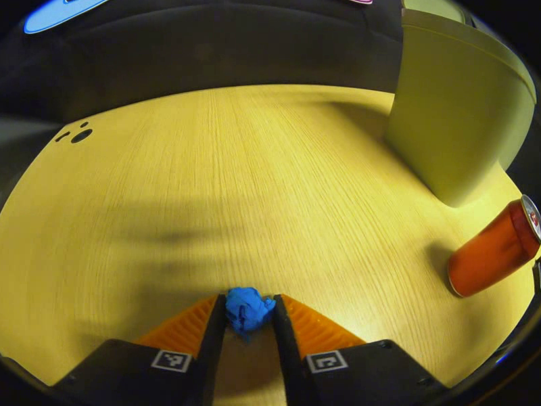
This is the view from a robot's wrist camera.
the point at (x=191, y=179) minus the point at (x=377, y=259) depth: 5.3 centimeters
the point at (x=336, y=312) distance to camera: 13.4 centimeters
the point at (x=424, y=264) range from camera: 16.0 centimeters
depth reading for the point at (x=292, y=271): 15.6 centimeters
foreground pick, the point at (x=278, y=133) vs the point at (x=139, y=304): the point at (x=139, y=304)
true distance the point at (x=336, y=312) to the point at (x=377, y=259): 6.3 centimeters
